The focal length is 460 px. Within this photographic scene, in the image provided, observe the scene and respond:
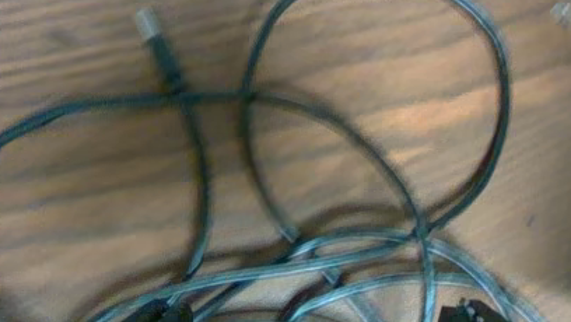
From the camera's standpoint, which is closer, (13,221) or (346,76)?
(13,221)

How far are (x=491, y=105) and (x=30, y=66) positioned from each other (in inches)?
8.28

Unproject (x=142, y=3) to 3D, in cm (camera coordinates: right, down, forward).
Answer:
(-6.2, -6.9, 20.3)

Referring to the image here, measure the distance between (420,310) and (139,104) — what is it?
152 mm

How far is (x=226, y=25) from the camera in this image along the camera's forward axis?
207mm

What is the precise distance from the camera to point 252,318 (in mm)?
188

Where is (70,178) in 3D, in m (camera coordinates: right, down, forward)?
(-0.085, 0.007, 0.186)

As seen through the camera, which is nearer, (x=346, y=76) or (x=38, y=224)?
(x=38, y=224)

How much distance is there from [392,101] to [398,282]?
3.30 inches

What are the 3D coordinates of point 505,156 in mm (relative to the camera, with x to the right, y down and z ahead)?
(110, -3, 219)

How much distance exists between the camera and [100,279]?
182 millimetres

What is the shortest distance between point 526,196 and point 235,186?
0.469 ft

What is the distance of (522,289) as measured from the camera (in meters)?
0.209

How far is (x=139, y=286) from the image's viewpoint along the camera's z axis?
183 millimetres

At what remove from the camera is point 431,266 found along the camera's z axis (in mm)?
201

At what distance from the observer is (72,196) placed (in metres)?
0.185

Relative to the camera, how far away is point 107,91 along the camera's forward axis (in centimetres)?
19.4

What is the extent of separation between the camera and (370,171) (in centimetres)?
20.7

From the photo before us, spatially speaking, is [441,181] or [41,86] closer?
[41,86]

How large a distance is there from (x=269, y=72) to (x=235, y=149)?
1.52 inches
